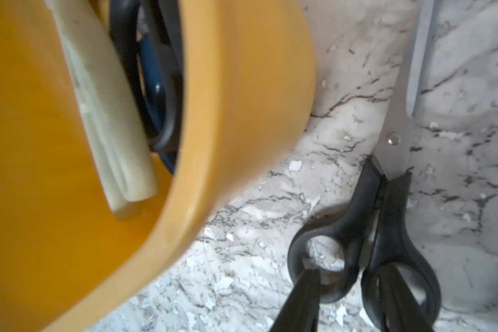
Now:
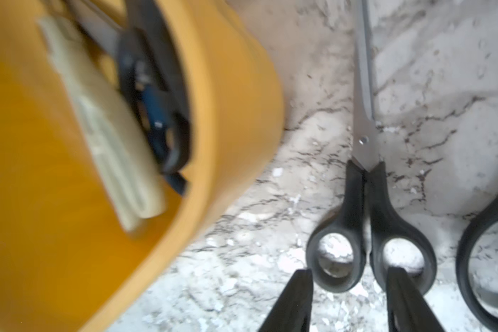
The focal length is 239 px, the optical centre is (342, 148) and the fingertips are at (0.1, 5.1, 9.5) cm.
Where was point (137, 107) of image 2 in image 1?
[136, 63]
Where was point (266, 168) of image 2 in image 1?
[283, 160]
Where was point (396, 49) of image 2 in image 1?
[476, 28]
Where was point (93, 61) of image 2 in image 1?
out of view
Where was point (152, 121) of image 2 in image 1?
[150, 83]
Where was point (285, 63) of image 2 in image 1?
[322, 30]
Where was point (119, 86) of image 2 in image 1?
[109, 29]
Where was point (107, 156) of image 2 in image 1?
[93, 117]
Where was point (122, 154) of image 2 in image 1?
[102, 116]
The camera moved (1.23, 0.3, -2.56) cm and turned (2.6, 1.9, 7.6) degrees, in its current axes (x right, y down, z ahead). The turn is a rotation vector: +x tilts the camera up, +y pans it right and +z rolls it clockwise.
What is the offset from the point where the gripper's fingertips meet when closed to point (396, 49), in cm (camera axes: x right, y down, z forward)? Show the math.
In image 1: (476, 28)
Lens distortion: small
Without the rotation = (476, 28) rotated by (-2.6, -1.9, -7.6) degrees = (447, 28)
Shift in x = 447 − 396 = 51 px
Pixels from centre = 447 − 342 = 105 px
Depth = (focal length × move right − pixels from centre × move ahead) / shift = (239 × 1.23 − 105 × (-2.56)) / 51 = (293.97 − (-268.8)) / 51 = 562.77 / 51 = 11.0 cm
Right of the camera ≈ 2.5 cm
Down from the camera ≈ -4.3 cm
Offset = (right, down, depth) − fingertips = (2.5, -4.3, 11.0) − (0.1, 5.1, 9.5) = (2.4, -9.4, 1.5) cm
Would closing now pinch that exact spot? no
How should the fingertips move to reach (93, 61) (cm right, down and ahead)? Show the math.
In image 1: out of view, so can't triangulate
Estimated depth ≈ 13.0 cm
Right of the camera ≈ -13.6 cm
Down from the camera ≈ -4.4 cm
Offset = (right, down, depth) − fingertips = (-13.6, -4.4, 13.0) − (0.1, 5.1, 9.5) = (-13.7, -9.5, 3.5) cm
Would closing now pinch that exact spot? no
